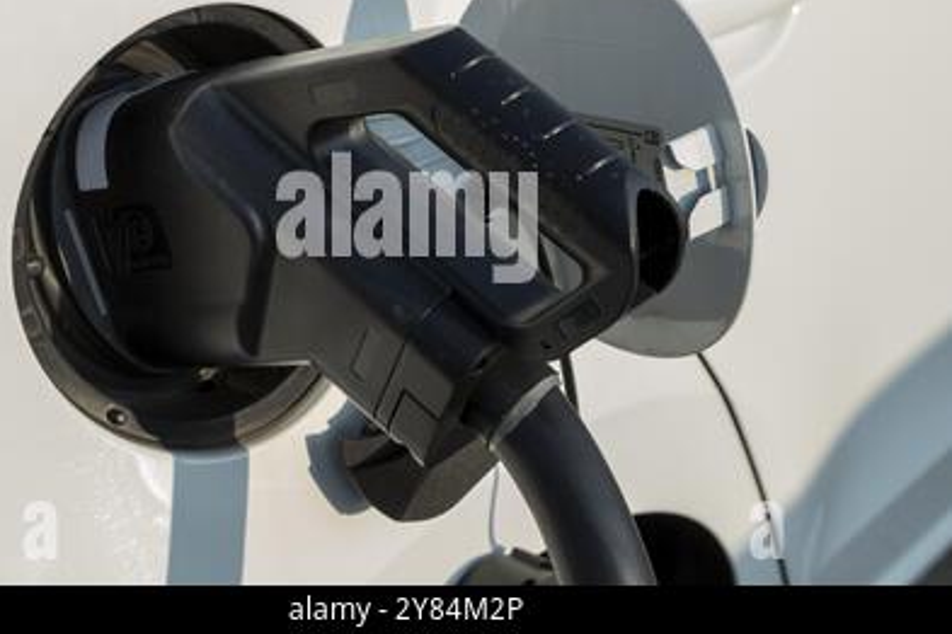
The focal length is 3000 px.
At what distance from the camera does the electric vehicle charging port at (71, 291) appear (centimeters)? Approximately 127 cm
I'm checking: point (650, 47) further than 300 cm from the camera? Answer yes or no. No
I want the one farther from the camera, point (580, 378) or point (250, 223). Point (580, 378)
How far is the electric vehicle charging port at (71, 291) to point (650, 47) (centimeters)? Approximately 27 cm
How far off is point (228, 211) from whoever took this picture (centimeters)? Approximately 120 cm
